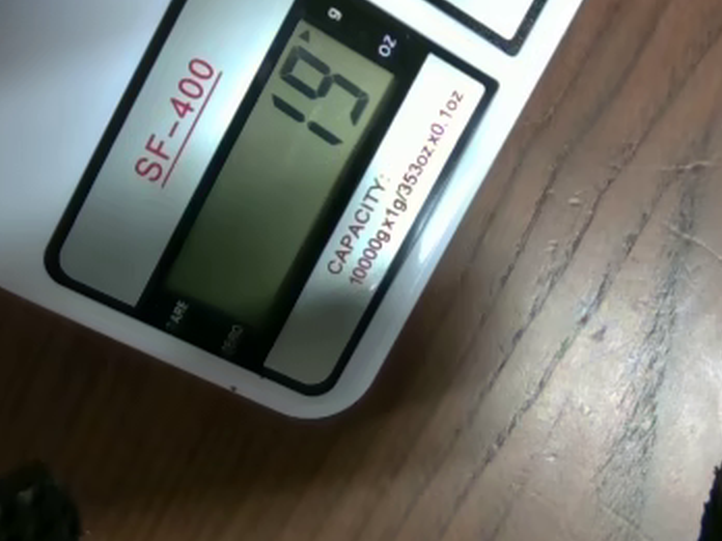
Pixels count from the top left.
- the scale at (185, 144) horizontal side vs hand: Left.
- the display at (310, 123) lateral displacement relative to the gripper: Left by 14 millimetres.
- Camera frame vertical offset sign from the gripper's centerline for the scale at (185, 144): Up.
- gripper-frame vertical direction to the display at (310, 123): Up.
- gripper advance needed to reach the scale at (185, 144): 43 millimetres.
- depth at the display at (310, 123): 120 millimetres.
